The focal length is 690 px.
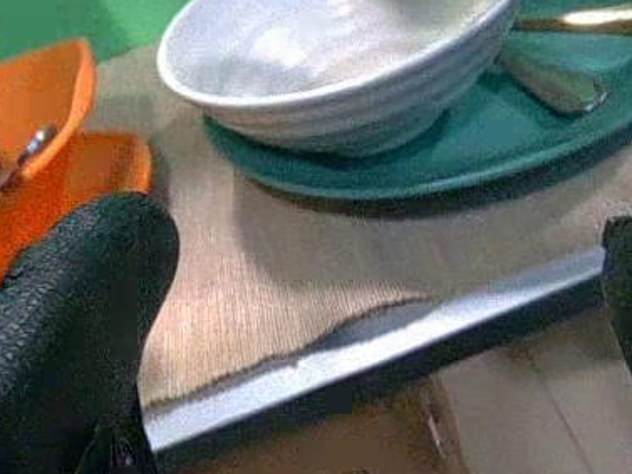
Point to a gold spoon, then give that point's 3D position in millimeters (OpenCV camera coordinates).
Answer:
[611,17], at (110, -82, 246)

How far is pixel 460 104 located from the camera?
0.906 ft

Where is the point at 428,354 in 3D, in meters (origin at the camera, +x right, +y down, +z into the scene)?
(0.035, 0.037, 0.220)

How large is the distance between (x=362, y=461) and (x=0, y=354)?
1.434 ft

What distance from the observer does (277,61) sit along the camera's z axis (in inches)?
11.95

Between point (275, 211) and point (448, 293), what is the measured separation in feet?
0.286

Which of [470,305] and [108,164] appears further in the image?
[108,164]

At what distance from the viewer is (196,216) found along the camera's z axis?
0.297 metres

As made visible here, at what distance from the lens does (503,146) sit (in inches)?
9.88

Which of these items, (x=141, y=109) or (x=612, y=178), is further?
(x=141, y=109)

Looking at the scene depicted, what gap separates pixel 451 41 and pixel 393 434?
12.50 inches

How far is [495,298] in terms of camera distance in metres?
0.216

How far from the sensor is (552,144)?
208 mm

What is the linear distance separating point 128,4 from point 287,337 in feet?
1.006

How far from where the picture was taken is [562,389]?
846 mm

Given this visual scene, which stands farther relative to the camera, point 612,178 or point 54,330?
point 612,178

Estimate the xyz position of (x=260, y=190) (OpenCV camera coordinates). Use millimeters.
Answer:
(-24, -20, 293)

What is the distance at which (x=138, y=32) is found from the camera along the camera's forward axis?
46.0cm
